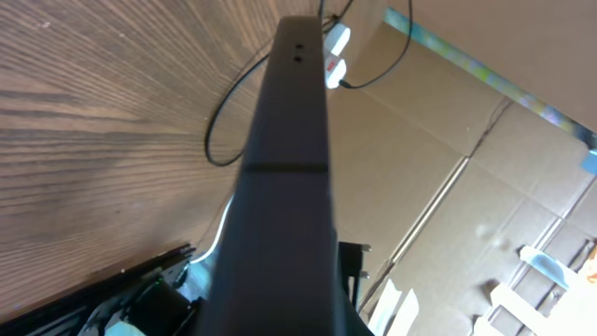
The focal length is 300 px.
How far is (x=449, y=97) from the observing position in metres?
0.905

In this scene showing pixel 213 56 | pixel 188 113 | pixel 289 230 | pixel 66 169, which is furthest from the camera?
pixel 188 113

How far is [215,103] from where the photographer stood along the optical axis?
33.4cm

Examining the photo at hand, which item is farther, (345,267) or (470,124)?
(470,124)

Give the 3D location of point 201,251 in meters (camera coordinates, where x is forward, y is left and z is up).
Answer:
(0.622, 0.201, -0.171)

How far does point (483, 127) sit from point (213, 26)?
892 millimetres

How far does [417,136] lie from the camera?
3.012ft

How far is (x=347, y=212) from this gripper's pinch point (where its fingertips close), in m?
0.867

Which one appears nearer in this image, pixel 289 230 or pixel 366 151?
pixel 289 230

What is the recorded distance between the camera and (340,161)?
3.105ft

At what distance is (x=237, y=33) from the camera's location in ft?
0.956

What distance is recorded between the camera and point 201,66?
0.900 ft

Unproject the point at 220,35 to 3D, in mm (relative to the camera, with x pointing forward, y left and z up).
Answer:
(271, 71, 119)

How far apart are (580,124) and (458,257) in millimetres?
509

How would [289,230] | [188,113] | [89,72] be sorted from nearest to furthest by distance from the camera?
[289,230]
[89,72]
[188,113]

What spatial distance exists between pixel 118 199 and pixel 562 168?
3.622ft

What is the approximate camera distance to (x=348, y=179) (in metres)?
0.943

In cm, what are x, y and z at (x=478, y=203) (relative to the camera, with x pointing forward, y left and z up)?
(89.8, -53.3, -10.6)

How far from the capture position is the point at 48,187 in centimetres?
20.4

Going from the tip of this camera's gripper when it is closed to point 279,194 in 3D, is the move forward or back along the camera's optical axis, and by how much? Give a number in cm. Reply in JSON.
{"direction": "back", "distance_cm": 4.3}

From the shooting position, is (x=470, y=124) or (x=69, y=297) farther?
(x=470, y=124)

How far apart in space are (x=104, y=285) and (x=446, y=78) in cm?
96.0

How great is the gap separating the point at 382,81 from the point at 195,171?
71.5 cm

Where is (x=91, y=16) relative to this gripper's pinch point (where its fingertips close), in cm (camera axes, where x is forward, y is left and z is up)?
(6.7, 11.1, 11.6)

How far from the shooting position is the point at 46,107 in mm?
171

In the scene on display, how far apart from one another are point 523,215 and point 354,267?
0.926 metres

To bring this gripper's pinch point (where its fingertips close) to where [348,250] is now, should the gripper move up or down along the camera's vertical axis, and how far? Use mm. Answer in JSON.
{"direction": "down", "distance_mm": 21}
